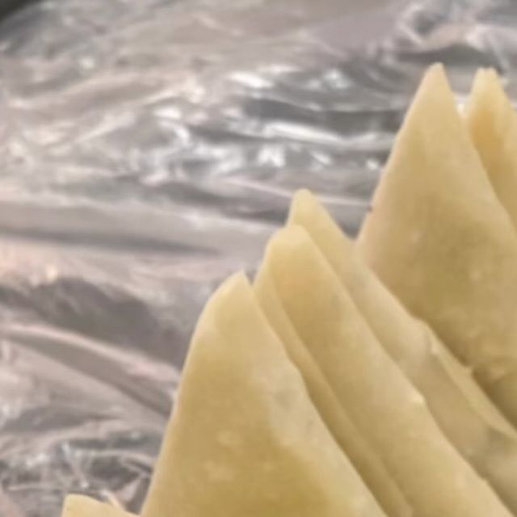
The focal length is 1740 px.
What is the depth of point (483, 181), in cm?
42.1
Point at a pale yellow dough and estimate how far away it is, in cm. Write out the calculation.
Location: (249, 427)
Edge pixels: (205, 308), (283, 514)
Size in the image = sqrt((283 - 205)^2 + (514 - 308)^2) = 220 px
True size: about 4.5 cm
Depth = focal length * true size / size in the image = 1740 * 4.5 / 220 = 35.6 cm
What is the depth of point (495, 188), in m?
0.437
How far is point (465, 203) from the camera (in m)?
0.421
